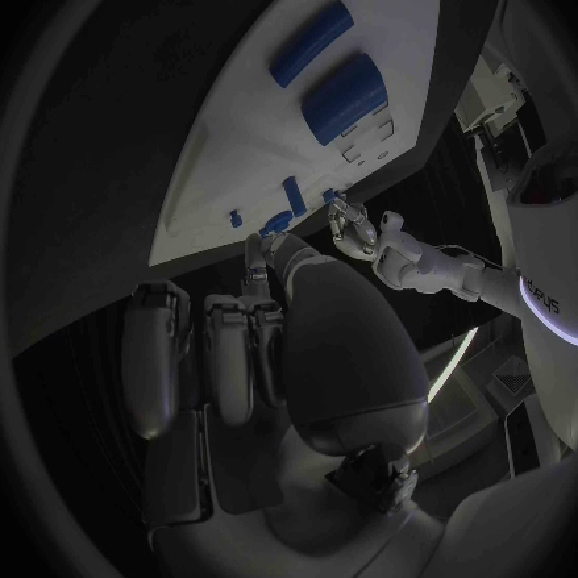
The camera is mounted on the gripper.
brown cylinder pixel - Not in the image
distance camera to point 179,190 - 11.8 centimeters
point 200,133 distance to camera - 9.1 centimeters
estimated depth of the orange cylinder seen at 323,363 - No orange cylinder in view
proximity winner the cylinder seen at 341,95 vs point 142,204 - The cylinder seen at 341,95
